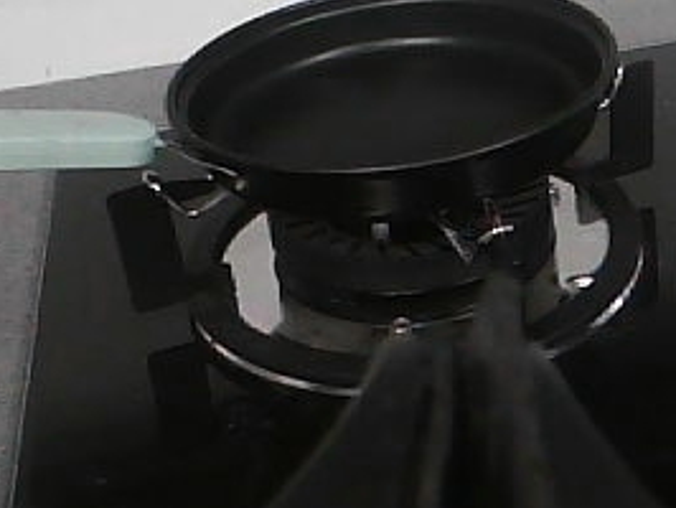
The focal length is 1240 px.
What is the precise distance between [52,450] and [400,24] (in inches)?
8.63

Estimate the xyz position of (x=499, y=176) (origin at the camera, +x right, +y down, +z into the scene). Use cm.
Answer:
(5.1, -2.4, 39.0)

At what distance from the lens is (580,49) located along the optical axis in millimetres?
468

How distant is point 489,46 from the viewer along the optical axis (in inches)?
20.05

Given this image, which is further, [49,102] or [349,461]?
[49,102]

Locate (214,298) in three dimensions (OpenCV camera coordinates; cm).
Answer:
(-4.5, 1.6, 47.4)

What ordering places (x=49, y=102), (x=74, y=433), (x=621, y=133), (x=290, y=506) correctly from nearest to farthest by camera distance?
(x=290, y=506) < (x=74, y=433) < (x=621, y=133) < (x=49, y=102)

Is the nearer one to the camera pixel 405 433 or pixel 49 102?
pixel 405 433

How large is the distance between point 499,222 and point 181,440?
0.128 meters

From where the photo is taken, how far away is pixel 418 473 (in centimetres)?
9.5

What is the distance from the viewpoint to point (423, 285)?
0.439 metres

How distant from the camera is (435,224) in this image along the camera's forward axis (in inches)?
16.65

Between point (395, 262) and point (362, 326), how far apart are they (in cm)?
2.7

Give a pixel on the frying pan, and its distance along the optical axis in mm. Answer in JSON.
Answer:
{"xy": [392, 82], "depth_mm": 514}

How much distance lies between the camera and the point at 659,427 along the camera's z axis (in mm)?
396

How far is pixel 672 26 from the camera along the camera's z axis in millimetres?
694

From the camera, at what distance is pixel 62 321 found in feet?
1.655

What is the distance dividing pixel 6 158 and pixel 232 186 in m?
0.074
